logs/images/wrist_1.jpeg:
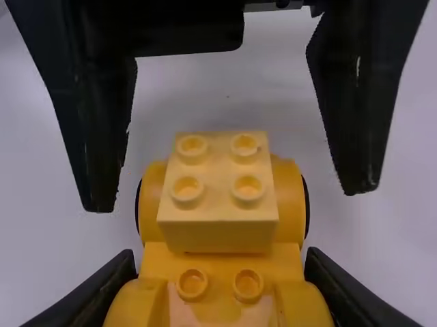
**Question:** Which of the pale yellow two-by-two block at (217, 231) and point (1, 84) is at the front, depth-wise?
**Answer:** pale yellow two-by-two block at (217, 231)

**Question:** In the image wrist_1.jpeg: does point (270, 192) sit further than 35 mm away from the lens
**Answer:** yes

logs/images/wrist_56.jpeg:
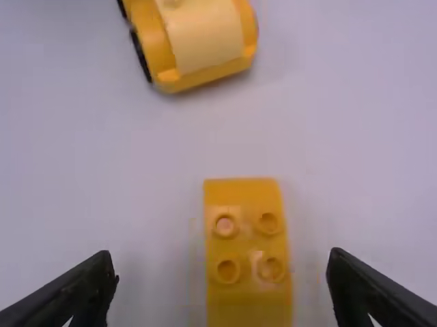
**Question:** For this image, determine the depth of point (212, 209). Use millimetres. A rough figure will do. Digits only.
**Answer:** 100

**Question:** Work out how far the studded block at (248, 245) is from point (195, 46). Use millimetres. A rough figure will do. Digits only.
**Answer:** 87

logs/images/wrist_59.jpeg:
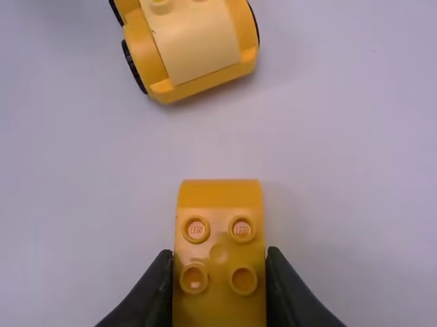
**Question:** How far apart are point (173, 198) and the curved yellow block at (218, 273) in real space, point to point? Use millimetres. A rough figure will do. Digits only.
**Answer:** 44

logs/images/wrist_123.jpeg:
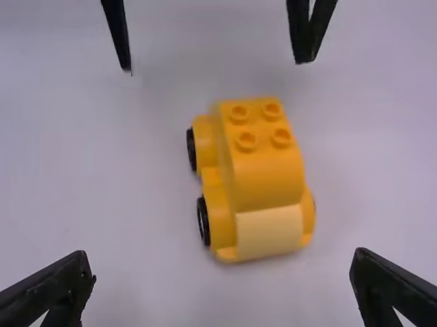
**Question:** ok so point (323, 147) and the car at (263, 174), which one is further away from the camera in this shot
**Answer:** point (323, 147)

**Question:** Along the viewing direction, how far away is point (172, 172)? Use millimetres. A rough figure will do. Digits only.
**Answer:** 179

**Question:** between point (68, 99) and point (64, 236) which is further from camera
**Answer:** point (68, 99)

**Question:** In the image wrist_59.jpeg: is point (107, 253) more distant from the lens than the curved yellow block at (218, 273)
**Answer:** yes

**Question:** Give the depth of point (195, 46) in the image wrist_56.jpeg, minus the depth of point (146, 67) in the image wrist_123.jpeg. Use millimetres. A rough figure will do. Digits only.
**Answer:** -115

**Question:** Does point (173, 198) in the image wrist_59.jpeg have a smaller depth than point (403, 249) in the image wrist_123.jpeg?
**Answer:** yes

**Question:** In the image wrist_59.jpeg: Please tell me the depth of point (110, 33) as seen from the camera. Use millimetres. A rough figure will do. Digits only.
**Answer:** 159

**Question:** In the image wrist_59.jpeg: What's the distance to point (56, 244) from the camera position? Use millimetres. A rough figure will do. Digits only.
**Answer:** 119

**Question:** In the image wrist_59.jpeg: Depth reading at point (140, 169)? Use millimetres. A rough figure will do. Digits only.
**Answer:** 128

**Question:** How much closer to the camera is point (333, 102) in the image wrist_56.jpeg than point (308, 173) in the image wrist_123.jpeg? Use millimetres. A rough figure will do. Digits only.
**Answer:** 38

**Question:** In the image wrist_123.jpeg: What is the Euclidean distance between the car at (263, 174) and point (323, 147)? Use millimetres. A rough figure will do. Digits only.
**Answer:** 98

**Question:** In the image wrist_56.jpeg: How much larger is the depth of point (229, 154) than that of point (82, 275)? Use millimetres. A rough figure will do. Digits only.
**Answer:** 61

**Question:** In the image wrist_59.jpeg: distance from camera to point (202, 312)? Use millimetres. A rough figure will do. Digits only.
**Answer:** 87

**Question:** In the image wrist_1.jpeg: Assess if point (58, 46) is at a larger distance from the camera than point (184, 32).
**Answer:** no

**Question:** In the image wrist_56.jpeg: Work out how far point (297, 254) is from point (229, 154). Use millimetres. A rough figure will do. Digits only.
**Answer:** 57

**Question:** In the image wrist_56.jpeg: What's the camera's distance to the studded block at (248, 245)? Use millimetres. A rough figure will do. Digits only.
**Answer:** 96

